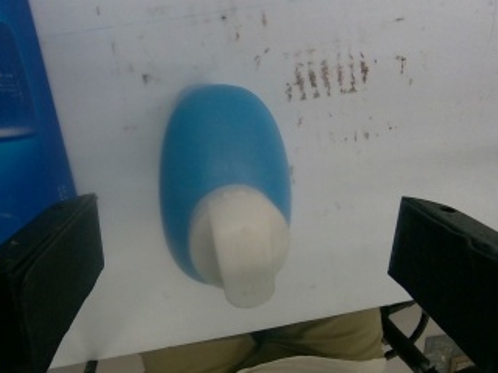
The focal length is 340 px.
(1) Is the white cap at column 240, row 229's width under 5cm?
Solution: Yes
(2) What distance separates the blue bottle at column 224, row 191 from the camera?
Solution: Roughly 11.2cm
